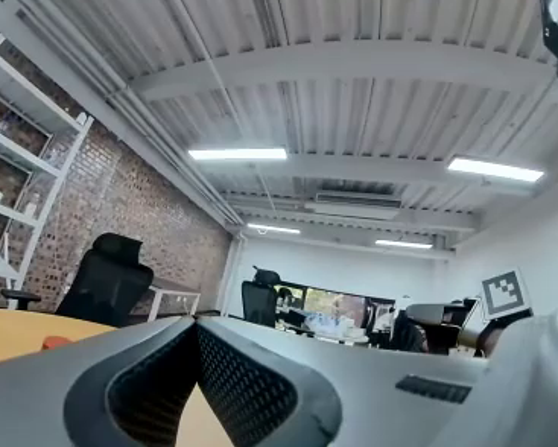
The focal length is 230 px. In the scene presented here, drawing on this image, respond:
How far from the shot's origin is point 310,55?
1.546 meters

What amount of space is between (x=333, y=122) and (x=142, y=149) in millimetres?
2377

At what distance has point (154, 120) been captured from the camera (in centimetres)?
209.5

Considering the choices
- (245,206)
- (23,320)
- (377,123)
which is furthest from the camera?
(245,206)

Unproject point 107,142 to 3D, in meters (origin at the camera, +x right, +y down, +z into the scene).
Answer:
(-1.863, -0.904, 1.960)

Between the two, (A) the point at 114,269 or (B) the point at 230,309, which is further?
(B) the point at 230,309

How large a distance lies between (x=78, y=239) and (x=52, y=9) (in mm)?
2183

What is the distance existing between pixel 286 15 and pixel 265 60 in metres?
0.380

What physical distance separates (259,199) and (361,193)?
1.949m

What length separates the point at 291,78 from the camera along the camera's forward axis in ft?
5.376

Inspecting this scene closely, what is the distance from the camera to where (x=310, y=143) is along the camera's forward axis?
2.898m

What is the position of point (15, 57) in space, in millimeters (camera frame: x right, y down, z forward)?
(-2013, -1367, 744)

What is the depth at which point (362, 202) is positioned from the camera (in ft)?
12.098

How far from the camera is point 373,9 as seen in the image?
4.123 feet

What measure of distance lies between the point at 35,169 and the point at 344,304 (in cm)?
577.8

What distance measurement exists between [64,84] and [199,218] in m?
3.358

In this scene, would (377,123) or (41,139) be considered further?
(377,123)

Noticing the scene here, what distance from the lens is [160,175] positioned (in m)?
2.996

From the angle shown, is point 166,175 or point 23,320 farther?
point 166,175

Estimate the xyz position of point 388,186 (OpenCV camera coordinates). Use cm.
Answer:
(173.2, -54.2, 367.0)

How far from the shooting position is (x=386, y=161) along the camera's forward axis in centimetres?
293.3

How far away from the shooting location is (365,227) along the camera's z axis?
5334 mm

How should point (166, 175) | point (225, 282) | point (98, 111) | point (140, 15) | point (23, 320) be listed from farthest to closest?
1. point (225, 282)
2. point (166, 175)
3. point (98, 111)
4. point (140, 15)
5. point (23, 320)
